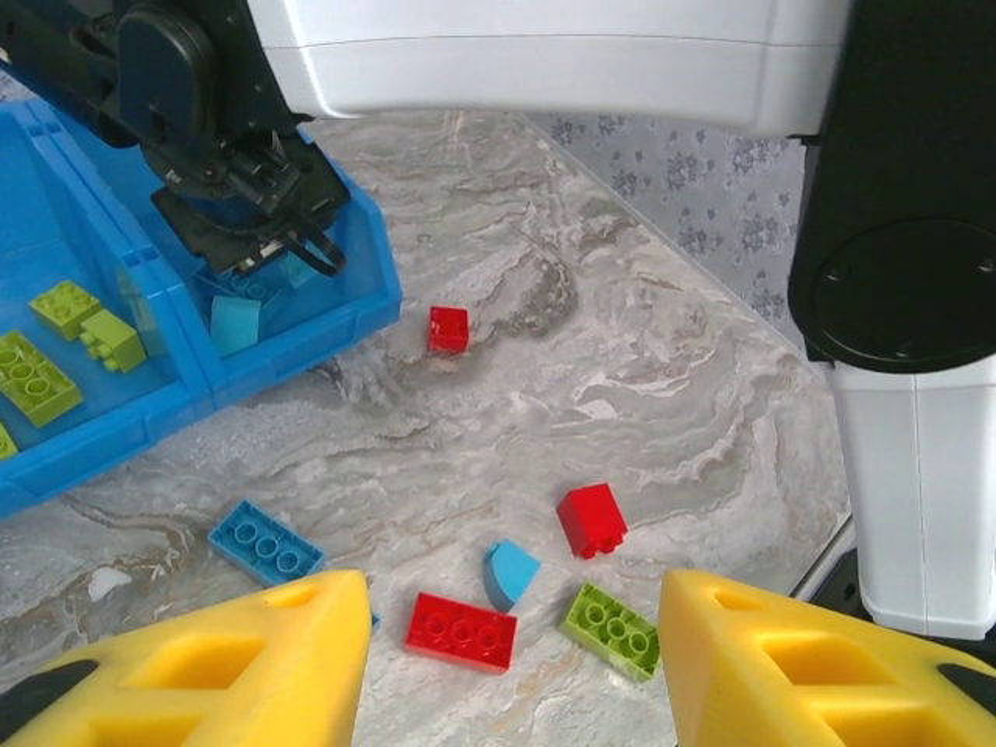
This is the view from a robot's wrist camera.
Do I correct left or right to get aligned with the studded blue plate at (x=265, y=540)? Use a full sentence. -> With respect to the fingers, the studded blue plate at (x=265, y=540) is located on the left.
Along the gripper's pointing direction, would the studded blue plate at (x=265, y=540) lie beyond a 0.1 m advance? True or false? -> true
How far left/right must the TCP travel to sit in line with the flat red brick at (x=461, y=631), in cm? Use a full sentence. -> The TCP must translate sideways to align with the flat red brick at (x=461, y=631), by 3.0 cm to the left.
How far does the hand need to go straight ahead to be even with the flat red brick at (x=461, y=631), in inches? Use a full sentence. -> The approach-axis offset between the TCP and the flat red brick at (x=461, y=631) is 7.7 in.
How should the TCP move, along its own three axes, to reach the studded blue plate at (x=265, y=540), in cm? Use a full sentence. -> The TCP reaches the studded blue plate at (x=265, y=540) after a tool-frame translation of 15.1 cm to the left, 18.0 cm down and 22.1 cm forward.
